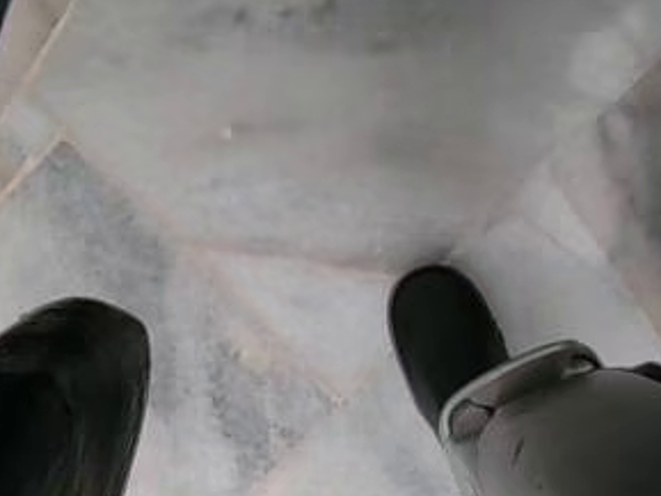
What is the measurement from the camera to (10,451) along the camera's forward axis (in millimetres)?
69

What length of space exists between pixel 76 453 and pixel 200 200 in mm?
544

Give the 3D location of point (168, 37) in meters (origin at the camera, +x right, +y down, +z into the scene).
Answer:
(-0.103, -0.135, 0.605)

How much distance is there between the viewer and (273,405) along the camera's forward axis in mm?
623

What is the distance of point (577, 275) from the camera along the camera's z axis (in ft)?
1.978

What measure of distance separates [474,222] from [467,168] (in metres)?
0.036

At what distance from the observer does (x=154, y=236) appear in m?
0.620

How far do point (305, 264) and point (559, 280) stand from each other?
16.8 cm

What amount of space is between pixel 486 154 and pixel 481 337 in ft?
0.390

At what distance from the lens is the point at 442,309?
23.36 inches

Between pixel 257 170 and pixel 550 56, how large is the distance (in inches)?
7.99

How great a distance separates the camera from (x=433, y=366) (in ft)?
1.929

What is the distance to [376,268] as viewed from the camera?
2.003 feet

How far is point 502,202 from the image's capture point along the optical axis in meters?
0.602

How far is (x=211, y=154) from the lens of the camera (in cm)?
61.1

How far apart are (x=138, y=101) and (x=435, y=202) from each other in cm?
20.4

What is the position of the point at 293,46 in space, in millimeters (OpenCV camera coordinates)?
(-22, -129, 599)

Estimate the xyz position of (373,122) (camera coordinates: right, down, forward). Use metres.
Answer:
(0.029, -0.081, 0.602)
